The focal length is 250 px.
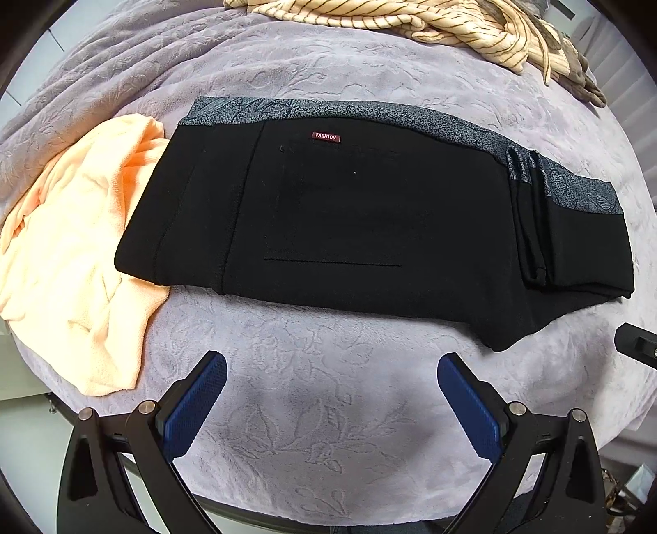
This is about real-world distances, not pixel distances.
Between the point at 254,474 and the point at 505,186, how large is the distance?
356mm

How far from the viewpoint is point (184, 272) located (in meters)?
0.163

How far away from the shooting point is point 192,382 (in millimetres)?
81

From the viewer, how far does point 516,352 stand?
182 mm

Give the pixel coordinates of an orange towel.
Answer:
(77, 254)

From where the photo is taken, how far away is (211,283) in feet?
0.539

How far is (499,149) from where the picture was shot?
0.647 feet

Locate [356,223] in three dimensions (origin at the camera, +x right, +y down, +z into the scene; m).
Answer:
(0.018, -0.040, 0.177)

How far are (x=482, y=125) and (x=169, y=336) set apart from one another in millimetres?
393

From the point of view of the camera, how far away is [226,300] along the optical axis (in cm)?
18.7

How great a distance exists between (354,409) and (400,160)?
200mm

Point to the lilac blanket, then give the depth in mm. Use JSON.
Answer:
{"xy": [320, 369], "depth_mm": 179}

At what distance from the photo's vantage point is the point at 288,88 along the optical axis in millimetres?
217

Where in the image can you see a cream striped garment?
(411,20)

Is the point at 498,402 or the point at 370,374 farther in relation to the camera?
the point at 370,374

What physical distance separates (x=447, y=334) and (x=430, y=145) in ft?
0.532

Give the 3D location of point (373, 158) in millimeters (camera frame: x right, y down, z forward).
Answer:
(34, -96, 183)

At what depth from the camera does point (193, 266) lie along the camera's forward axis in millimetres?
163

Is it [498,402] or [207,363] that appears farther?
[207,363]
